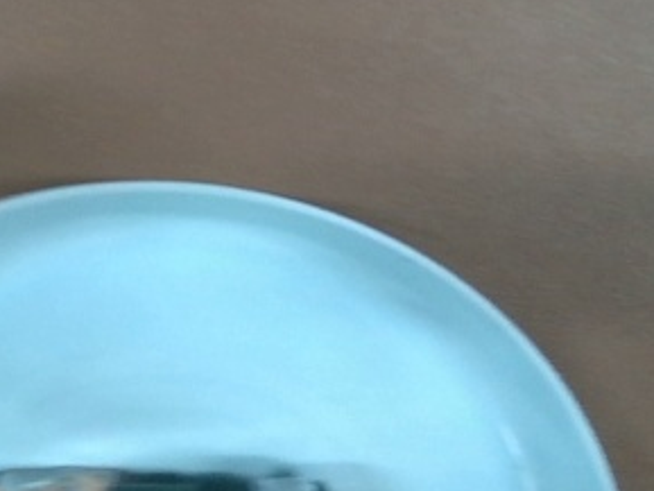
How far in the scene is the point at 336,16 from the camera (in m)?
0.17

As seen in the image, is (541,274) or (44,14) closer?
(44,14)

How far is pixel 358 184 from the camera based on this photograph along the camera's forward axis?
6.77 inches

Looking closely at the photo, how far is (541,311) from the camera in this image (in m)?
0.18

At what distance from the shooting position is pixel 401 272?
0.16 m

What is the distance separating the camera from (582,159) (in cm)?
17.8

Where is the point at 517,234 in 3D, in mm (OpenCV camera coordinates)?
(37, -2, 179)

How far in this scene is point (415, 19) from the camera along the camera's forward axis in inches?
6.59

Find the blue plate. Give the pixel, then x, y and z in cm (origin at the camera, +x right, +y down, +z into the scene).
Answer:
[166, 297], at (-3.1, 1.0, 16.6)

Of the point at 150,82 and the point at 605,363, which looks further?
the point at 605,363

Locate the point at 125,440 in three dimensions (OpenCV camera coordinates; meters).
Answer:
(-0.041, 0.039, 0.172)

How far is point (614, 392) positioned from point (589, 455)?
2.4 cm

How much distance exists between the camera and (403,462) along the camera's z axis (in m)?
0.18

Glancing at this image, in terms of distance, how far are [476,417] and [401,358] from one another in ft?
0.07

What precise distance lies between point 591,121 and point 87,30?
0.318 feet

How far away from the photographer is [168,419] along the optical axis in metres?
0.17

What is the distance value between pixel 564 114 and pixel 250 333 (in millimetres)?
73
